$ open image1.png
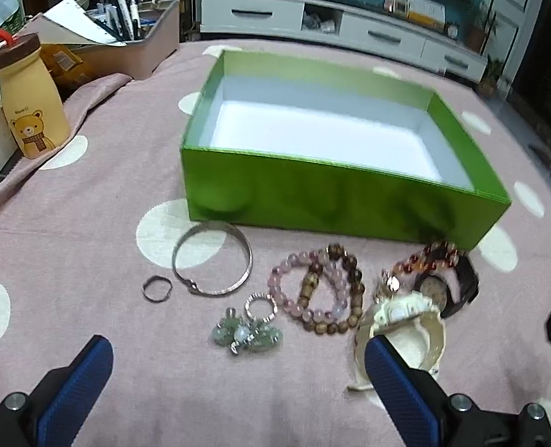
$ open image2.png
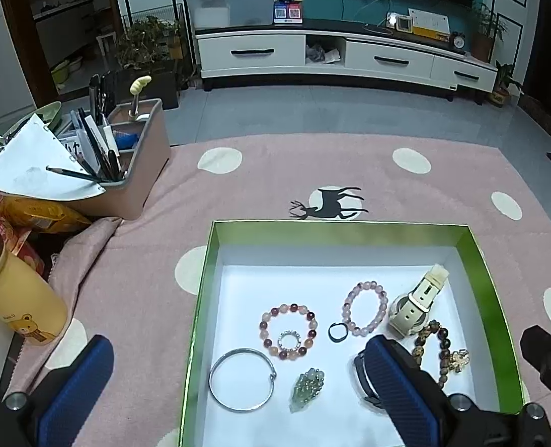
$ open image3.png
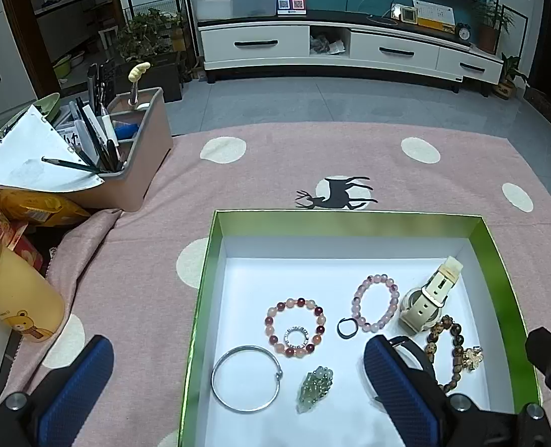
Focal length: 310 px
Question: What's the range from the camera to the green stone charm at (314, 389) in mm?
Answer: 223 mm

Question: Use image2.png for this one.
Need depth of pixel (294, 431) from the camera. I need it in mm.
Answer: 221 mm

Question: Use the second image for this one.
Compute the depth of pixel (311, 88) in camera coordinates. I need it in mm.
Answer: 1730 mm

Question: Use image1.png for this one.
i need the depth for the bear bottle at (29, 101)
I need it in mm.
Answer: 228 mm

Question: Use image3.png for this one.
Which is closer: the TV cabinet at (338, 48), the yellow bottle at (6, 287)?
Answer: the yellow bottle

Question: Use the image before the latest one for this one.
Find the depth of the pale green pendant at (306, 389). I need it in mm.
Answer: 235 mm

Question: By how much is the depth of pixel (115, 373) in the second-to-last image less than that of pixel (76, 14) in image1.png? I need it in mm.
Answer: 90 mm

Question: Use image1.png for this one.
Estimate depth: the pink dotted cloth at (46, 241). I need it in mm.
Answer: 209 mm

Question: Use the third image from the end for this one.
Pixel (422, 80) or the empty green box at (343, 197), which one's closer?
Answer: the empty green box at (343, 197)

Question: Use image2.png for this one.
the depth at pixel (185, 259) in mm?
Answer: 347 mm

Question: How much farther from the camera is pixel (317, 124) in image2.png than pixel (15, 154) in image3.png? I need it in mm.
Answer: 1135 mm

